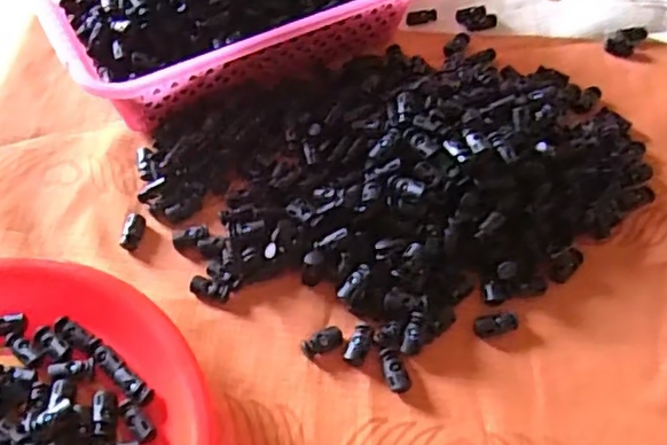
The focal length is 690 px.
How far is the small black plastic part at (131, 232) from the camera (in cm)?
50.2
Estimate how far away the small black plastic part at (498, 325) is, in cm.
45.2
